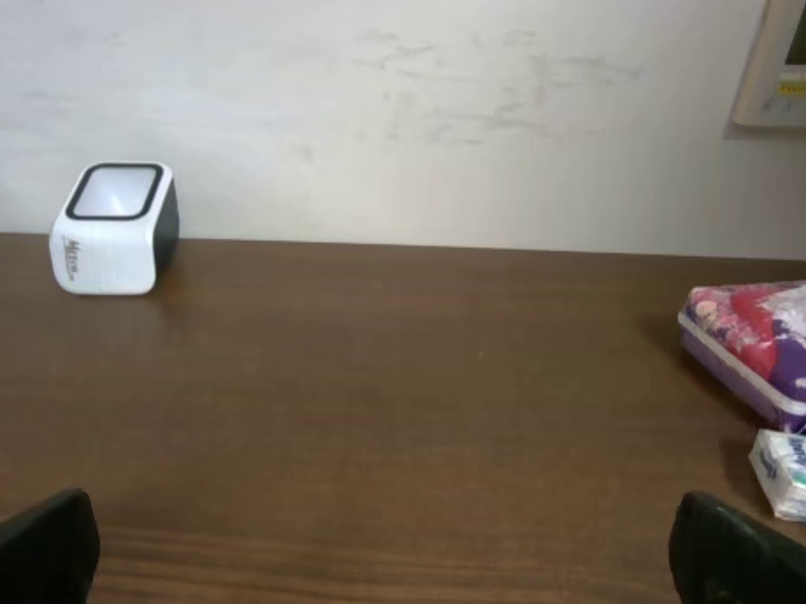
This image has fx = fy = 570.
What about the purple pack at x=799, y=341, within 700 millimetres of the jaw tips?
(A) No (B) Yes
B
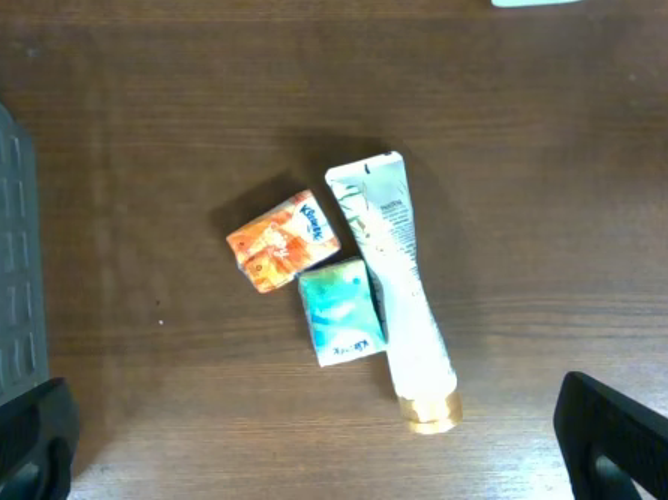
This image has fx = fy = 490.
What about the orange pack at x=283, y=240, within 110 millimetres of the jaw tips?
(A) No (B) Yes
A
